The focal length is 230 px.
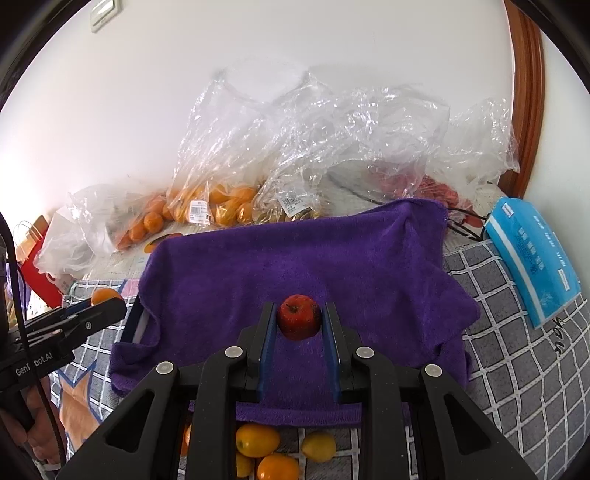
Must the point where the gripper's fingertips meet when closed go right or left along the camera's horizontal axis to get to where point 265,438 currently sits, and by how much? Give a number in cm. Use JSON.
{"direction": "left", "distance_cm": 2.6}

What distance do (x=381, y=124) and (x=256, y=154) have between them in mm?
190

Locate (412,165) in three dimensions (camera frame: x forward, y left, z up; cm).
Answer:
(22.4, -12.9, 9.8)

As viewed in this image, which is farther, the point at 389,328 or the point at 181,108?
the point at 181,108

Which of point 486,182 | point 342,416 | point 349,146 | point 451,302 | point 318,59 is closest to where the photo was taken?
point 342,416

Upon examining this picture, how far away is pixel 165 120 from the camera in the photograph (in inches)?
12.25

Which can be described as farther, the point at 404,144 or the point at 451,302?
the point at 404,144

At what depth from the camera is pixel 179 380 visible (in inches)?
2.42

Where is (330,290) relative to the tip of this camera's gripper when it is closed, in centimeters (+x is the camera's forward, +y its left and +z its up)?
(9.9, -3.0, -0.3)

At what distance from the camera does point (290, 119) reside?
0.902ft

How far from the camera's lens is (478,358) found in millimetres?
143

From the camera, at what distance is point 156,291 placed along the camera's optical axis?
0.245m

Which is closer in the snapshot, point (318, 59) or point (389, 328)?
point (389, 328)

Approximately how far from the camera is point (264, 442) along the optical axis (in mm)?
120

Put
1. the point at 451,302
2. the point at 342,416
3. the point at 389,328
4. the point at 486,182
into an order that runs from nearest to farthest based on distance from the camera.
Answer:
the point at 342,416 → the point at 451,302 → the point at 389,328 → the point at 486,182

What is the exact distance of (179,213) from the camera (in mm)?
357

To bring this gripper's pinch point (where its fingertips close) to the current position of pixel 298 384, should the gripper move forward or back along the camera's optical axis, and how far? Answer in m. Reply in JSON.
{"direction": "forward", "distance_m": 0.040}

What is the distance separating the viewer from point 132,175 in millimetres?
385

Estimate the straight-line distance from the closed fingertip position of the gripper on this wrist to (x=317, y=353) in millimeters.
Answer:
78

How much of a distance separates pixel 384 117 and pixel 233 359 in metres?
0.225

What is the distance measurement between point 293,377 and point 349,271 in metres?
0.125

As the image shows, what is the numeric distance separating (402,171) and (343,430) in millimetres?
271

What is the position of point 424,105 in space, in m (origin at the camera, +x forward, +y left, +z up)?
(0.148, -0.111, 0.129)

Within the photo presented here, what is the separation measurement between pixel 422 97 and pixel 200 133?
0.288m

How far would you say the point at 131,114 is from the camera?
28.8 centimetres

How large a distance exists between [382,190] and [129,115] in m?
0.477

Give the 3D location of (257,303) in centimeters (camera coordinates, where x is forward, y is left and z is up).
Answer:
(23.1, 4.3, -5.4)
